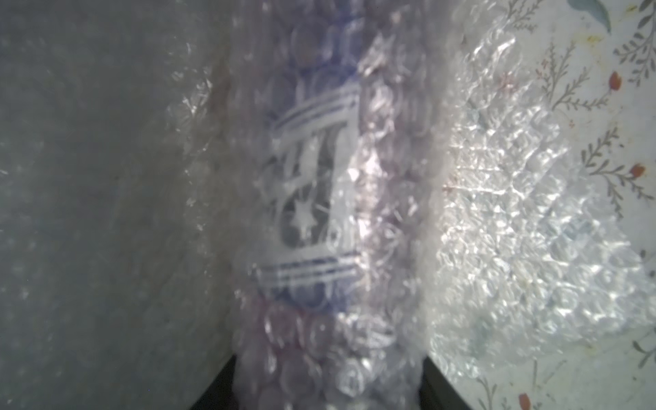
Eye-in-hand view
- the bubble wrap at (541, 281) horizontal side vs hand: right
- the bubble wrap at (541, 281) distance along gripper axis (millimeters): 22
